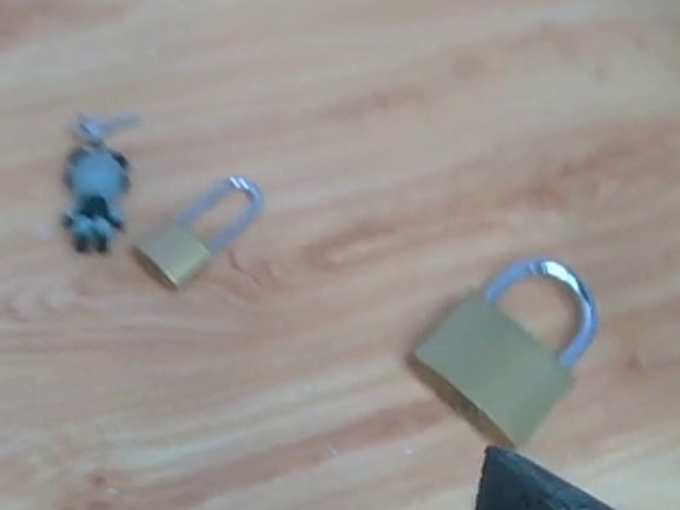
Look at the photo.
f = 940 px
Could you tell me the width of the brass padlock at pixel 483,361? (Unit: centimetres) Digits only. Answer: 6.5
